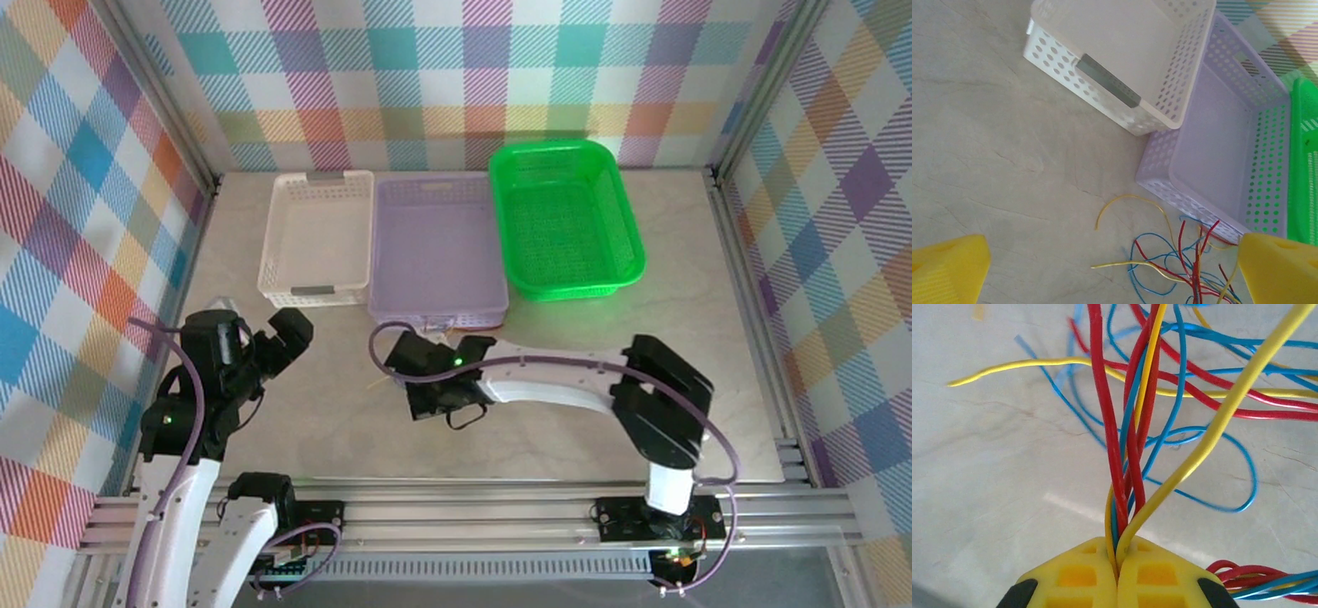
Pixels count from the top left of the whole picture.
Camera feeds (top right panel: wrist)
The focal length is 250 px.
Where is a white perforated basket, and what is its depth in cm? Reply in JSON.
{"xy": [1103, 95], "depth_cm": 29.7}
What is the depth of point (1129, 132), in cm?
36.8
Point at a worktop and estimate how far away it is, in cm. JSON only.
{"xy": [988, 126], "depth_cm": 26.9}
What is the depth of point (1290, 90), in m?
0.62
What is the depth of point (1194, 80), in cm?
33.9
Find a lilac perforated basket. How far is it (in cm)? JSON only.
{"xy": [1179, 191], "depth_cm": 28.7}
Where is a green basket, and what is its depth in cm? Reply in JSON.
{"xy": [1302, 171], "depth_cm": 42.0}
